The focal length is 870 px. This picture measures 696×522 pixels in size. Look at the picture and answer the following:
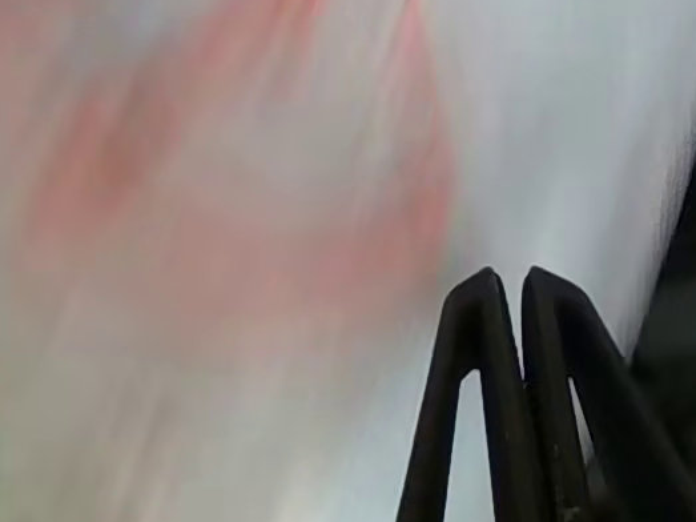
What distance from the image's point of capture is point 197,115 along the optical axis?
51.3 centimetres

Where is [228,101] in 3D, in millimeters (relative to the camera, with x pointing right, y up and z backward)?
(-65, 89, -511)

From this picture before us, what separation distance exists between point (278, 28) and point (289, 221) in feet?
0.400

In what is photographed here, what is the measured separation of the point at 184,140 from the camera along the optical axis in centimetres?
52.0

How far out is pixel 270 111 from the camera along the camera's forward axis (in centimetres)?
51.8

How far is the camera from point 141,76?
19.52 inches

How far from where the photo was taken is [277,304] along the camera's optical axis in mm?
591

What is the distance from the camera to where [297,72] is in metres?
0.508

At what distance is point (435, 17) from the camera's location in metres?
0.502

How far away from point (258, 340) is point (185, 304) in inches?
2.25

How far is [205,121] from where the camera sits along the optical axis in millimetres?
515

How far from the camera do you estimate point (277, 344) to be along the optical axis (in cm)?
60.9

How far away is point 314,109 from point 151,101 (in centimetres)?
9.1

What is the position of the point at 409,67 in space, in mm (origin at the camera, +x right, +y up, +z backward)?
(37, 112, -517)

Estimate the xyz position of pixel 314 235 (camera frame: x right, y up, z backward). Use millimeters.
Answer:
(-19, 16, -566)
